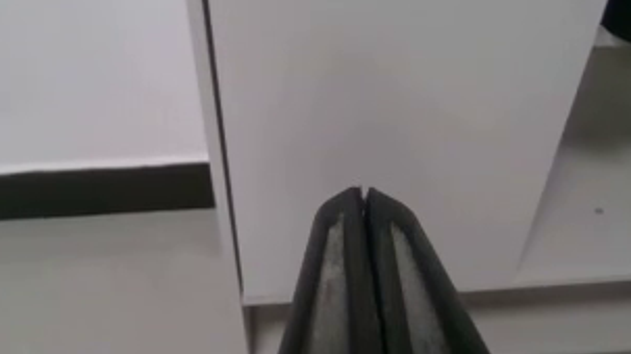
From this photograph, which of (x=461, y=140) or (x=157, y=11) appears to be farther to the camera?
(x=157, y=11)

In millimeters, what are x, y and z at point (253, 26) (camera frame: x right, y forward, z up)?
(-41, 440, 94)

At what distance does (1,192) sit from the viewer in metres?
0.841

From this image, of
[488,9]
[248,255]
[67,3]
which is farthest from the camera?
[67,3]

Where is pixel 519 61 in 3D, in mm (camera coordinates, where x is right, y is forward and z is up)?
(140, 481, 79)

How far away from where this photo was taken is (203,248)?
84.7 centimetres

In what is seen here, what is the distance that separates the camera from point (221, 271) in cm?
82.3

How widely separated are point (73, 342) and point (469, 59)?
0.544m

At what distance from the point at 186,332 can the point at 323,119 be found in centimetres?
38.3

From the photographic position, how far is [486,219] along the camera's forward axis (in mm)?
585

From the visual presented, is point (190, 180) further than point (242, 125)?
Yes

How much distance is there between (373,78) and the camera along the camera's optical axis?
0.476m

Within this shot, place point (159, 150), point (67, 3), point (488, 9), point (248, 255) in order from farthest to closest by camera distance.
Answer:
point (159, 150)
point (67, 3)
point (248, 255)
point (488, 9)

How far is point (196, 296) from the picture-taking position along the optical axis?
0.800 meters

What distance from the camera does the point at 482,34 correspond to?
0.463m

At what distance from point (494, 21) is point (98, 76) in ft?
1.569

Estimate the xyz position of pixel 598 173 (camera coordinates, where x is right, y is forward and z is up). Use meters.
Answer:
(0.311, 0.756, 0.003)

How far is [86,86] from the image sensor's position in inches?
30.58

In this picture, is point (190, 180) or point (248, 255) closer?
point (248, 255)

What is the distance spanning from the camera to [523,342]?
763 millimetres

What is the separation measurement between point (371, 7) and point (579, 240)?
385 millimetres

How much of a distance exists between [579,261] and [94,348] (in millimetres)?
532

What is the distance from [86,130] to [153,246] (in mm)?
162
